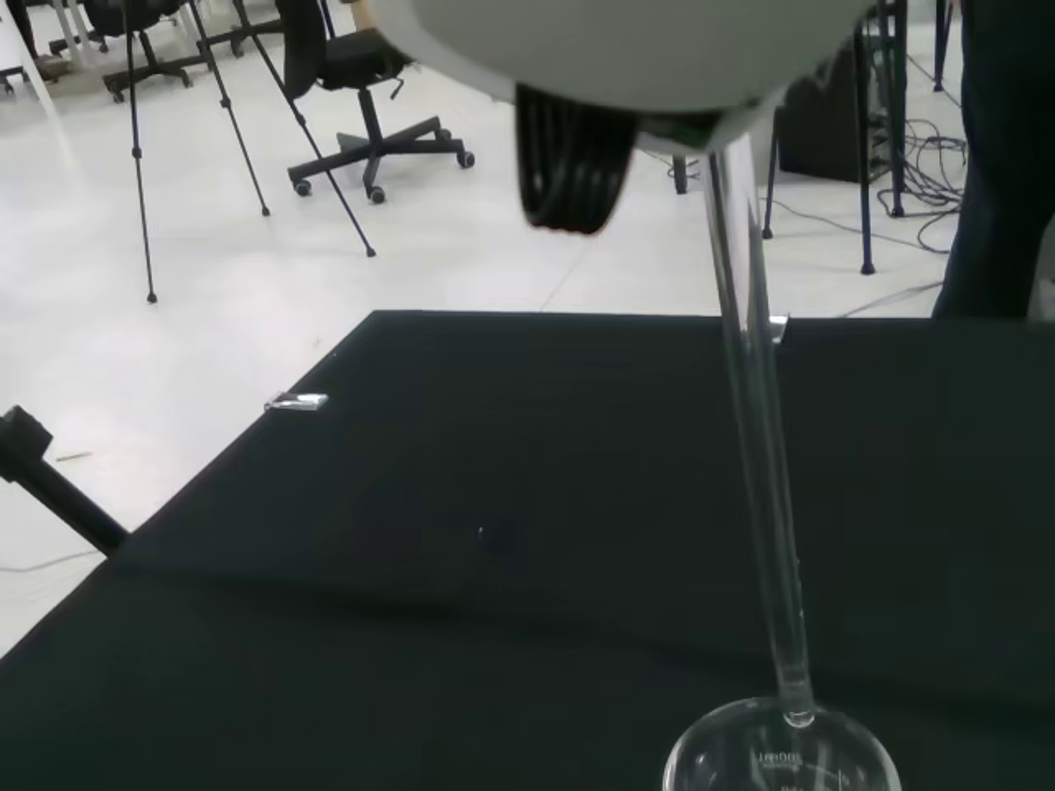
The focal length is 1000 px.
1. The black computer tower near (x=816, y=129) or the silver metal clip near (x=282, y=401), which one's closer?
The silver metal clip is in front.
